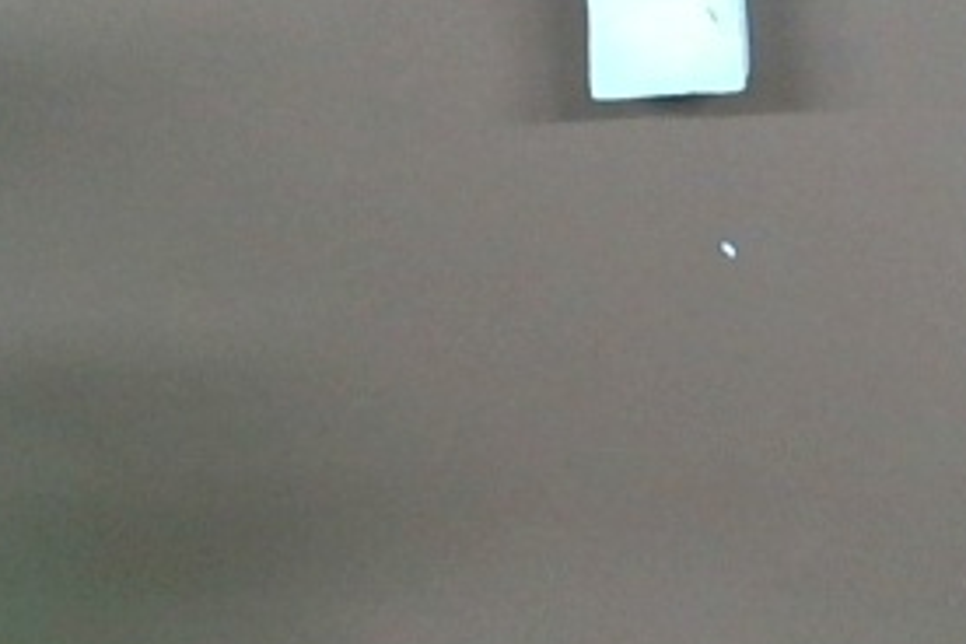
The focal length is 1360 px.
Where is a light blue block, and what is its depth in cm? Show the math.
Location: (670, 22)
Endpoints: (588, 11), (742, 2)
Size in the image = √((742 − 588)² + (11 − 2)²) = 154 px
True size ≈ 5.5 cm
Distance = focal length × true size ÷ size in the image = 1360 × 5.5 ÷ 154 = 48.6 cm
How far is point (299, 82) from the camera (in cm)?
56.5
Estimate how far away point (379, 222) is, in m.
0.579
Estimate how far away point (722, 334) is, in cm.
58.3
